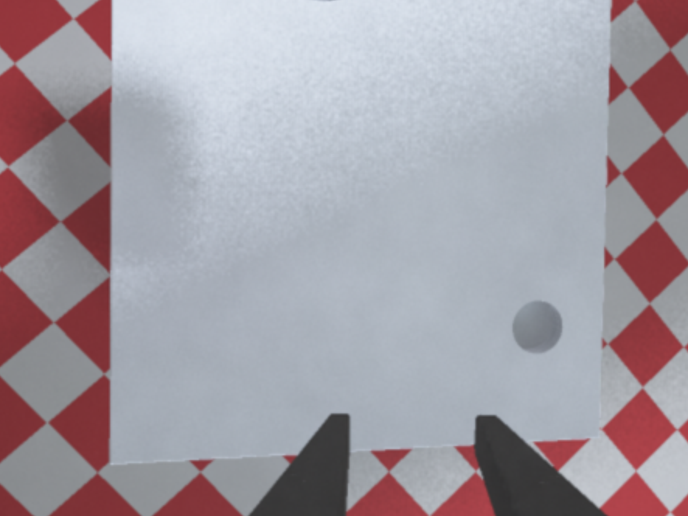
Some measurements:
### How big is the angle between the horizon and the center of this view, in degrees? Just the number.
83

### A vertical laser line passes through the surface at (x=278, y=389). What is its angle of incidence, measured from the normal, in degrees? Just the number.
0

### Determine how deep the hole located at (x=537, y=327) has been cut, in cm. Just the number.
0.5

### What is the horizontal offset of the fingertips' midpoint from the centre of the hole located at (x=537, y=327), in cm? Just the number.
4.9

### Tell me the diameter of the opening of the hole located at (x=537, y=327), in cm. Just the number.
1.6

